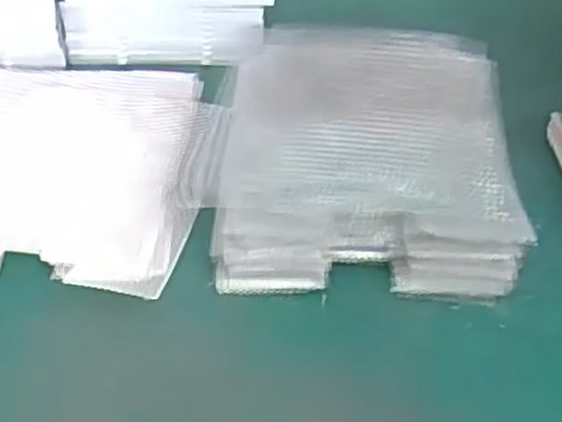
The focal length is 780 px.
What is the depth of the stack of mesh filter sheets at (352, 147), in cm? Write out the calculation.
Endpoints: (211, 238), (536, 238)
True size ≈ 34.1 cm
Size in the image = 536 - 211 = 325 px
Depth = focal length · true size / size in the image = 780 · 34.1 / 325 = 81.8 cm
